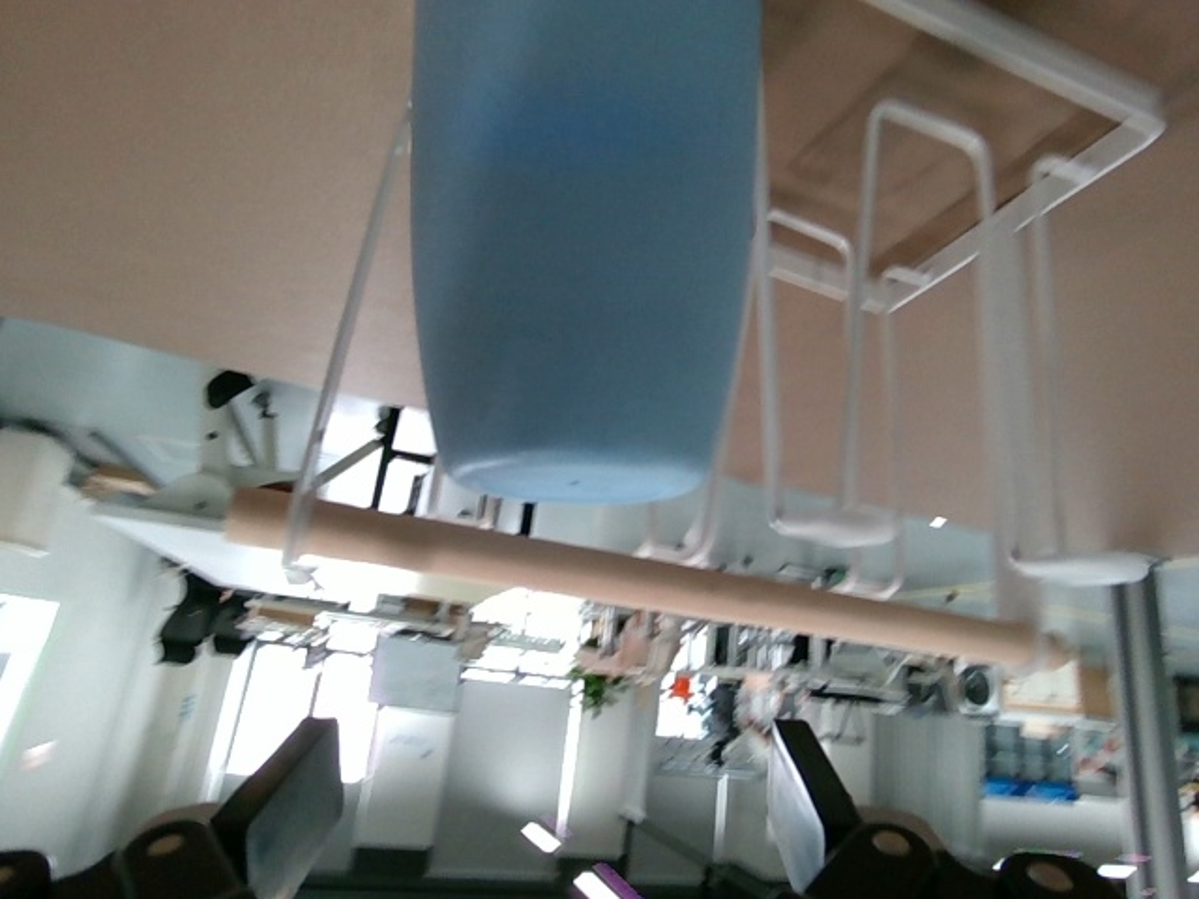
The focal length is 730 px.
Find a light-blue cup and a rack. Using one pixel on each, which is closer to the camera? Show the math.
Light-blue cup: pixel (579, 246), depth ≈ 13.2 cm
Rack: pixel (883, 287), depth ≈ 33.5 cm
Compare the depths: 13.2 < 33.5
Closer: light-blue cup
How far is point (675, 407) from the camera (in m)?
0.14
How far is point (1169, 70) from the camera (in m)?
0.22
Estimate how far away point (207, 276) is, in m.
0.41
